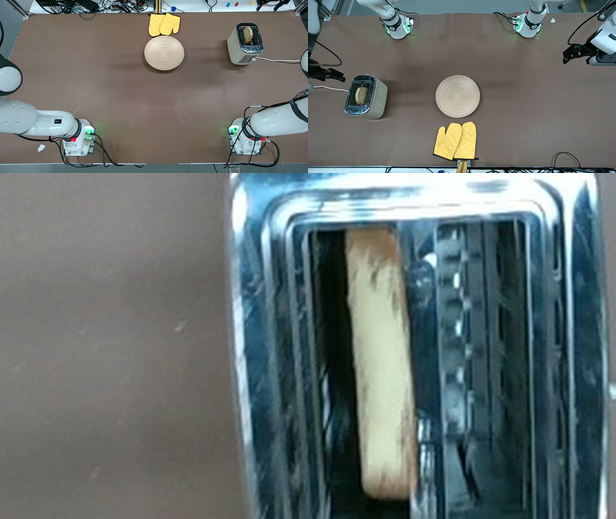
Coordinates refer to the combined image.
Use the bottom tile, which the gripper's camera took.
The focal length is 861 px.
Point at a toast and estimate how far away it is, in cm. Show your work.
Position in the image: (380, 362)
Endpoints: (370, 227), (393, 499)
Size in the image = √((393 - 370)² + (499 - 227)²) = 273 px
Real size ≈ 11.4 cm
Depth = focal length · real size / size in the image = 861 · 11.4 / 273 = 36.0 cm
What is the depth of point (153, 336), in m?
0.532
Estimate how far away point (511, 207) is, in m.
0.340
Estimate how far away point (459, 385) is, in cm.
43.0
